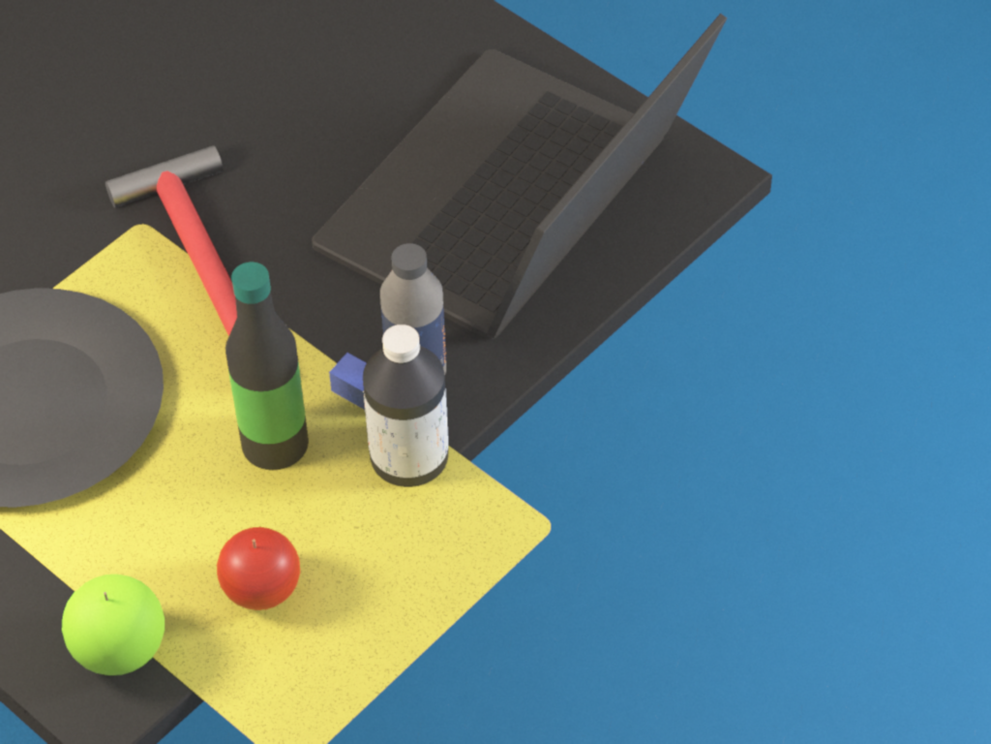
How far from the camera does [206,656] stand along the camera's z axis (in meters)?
1.99

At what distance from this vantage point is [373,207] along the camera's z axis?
7.450 feet

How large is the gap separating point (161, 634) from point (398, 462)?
0.26 m

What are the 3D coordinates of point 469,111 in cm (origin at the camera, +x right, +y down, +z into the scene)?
(-2.5, -25.6, 234.5)

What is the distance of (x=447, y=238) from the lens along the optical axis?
7.364 feet

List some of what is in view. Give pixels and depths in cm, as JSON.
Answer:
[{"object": "bottle", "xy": [405, 410], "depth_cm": 199.8}]

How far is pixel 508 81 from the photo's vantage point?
2.37 m

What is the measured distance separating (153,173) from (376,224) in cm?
22.2

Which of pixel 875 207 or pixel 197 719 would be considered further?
pixel 875 207

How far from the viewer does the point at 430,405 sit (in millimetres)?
2006

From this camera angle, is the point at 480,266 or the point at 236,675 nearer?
the point at 236,675

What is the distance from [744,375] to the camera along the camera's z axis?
3029 millimetres

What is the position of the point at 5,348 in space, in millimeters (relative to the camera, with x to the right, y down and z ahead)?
(-449, -22, 2183)

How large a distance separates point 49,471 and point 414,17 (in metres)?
0.65

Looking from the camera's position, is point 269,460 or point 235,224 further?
point 235,224

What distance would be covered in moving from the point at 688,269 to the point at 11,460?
1255 mm

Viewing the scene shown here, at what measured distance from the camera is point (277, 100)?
2375 mm

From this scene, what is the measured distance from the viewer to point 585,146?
231.4 centimetres
